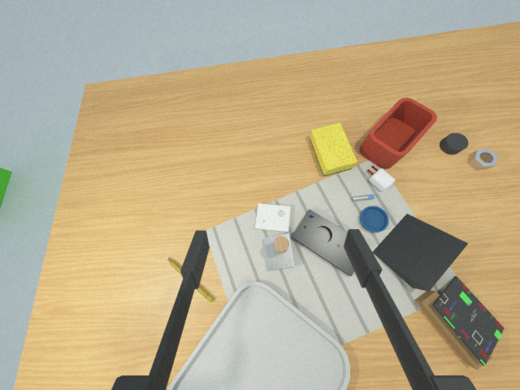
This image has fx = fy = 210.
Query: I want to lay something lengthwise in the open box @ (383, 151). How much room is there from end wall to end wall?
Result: Approximately 11.6cm
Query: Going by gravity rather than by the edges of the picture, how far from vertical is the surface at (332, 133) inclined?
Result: Approximately 90°
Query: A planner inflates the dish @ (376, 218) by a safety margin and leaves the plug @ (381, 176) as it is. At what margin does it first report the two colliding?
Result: Approximately 3.9cm
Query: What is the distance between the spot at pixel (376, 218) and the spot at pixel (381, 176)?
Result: Approximately 8.7cm
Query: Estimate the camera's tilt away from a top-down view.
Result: Approximately 18°
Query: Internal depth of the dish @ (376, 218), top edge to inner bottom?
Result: Approximately 1.0cm
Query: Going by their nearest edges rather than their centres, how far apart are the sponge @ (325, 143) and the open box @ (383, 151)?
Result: Approximately 3.1cm
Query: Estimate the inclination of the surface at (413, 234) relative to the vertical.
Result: Approximately 62°
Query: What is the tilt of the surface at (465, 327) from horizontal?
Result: Approximately 21°
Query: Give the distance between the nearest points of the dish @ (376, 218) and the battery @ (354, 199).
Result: Approximately 1.6cm
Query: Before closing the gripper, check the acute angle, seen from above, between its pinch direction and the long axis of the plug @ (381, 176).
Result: Approximately 50°
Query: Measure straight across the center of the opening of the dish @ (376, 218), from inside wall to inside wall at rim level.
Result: Approximately 4.8cm
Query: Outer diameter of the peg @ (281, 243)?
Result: Approximately 2.7cm
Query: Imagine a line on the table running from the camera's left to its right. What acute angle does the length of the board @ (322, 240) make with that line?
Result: Approximately 35°
